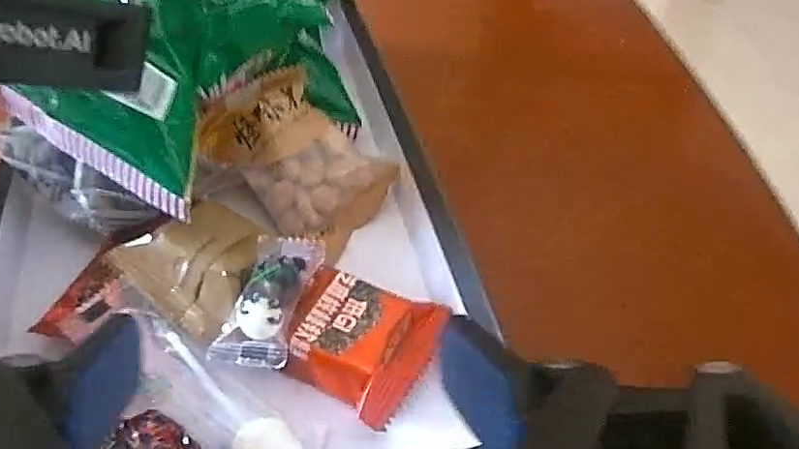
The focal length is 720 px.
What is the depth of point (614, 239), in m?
0.30
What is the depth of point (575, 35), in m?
0.46
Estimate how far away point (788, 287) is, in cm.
27.9
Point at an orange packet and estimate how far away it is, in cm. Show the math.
Position in the image: (362, 334)
Opposite edges: (290, 327), (424, 373)
Span in pixels = √((424 − 290)² + (373 − 327)²) = 142 px
Physical span ≈ 4.9 cm
Depth = focal length × physical span / span in pixels = 720 × 4.9 / 142 = 24.8 cm
